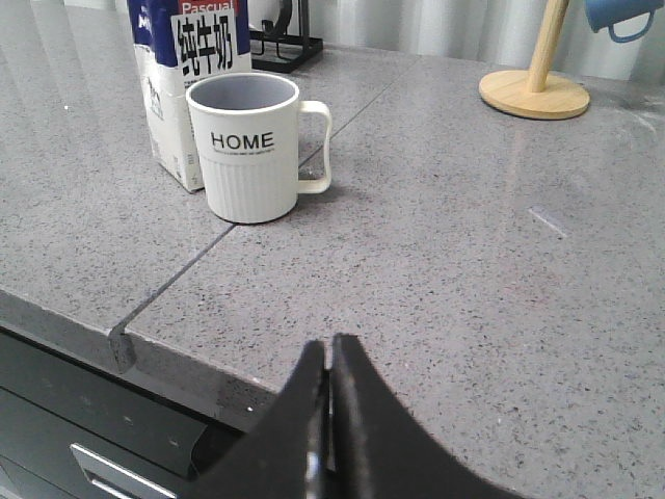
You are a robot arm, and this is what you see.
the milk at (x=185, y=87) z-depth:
40 cm.
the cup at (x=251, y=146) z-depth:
37 cm.
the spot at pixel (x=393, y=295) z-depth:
34 cm.
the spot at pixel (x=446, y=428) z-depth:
26 cm.
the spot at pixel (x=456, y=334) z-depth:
32 cm.
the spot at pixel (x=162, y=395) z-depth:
35 cm.
